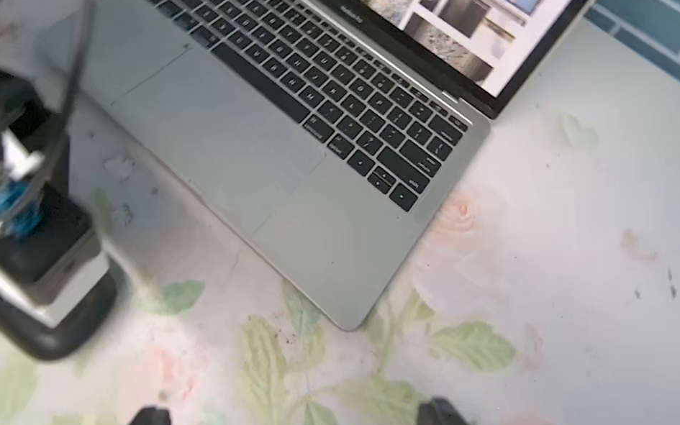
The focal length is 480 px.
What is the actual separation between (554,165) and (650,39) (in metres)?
0.219

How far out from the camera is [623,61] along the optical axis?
53.4 cm

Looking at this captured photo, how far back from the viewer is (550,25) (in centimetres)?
36.8

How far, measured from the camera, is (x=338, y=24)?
0.433 metres

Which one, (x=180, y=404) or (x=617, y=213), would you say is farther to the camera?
(x=617, y=213)

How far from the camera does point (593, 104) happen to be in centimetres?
48.6

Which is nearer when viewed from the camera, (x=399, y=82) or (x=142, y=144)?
(x=142, y=144)

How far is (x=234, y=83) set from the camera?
1.221 ft

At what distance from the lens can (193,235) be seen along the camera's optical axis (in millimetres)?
317

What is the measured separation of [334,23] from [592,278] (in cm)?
27.9

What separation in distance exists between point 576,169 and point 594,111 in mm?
79

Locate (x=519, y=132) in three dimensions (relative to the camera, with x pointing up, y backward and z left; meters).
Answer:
(0.068, -0.441, -0.153)

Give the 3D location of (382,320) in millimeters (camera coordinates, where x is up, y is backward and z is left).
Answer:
(-62, -331, -25)

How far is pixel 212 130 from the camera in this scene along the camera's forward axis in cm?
34.8

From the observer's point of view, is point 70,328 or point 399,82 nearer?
point 70,328

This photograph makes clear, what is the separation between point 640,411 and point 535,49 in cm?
23.8

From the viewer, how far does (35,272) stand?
158 mm

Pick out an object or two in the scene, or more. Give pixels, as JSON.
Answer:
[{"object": "mouse", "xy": [62, 333]}]
